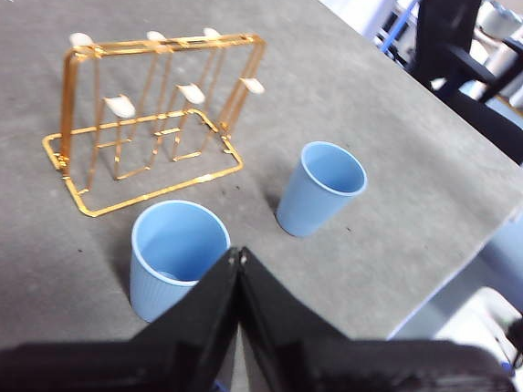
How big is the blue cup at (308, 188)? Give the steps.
True span: about 12.3 cm
Edge pixels: (276, 216), (350, 154)
Span in pixels = sqrt((350 - 276)^2 + (216 - 154)^2) = 97 px
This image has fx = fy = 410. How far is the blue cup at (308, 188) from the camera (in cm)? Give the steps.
Distance from the camera = focal length * true span / span in pixels = 410 * 12.3 / 97 = 52.0 cm
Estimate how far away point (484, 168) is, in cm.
80.4
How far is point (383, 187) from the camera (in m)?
0.663
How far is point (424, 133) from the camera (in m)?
0.821
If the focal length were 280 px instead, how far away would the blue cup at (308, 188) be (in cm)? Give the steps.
Distance from the camera = focal length * true span / span in pixels = 280 * 12.3 / 97 = 35.5 cm
